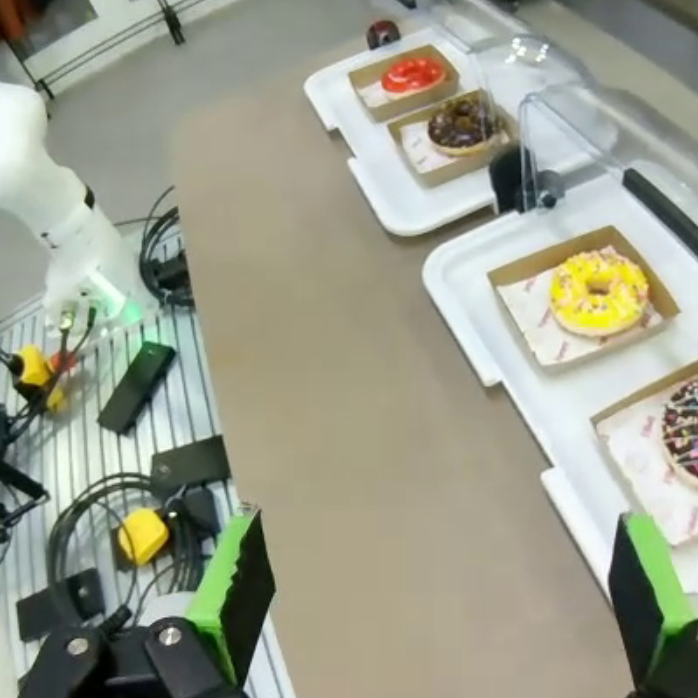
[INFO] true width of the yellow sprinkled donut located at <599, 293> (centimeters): 9.1
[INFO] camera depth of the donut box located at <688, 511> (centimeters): 45.9
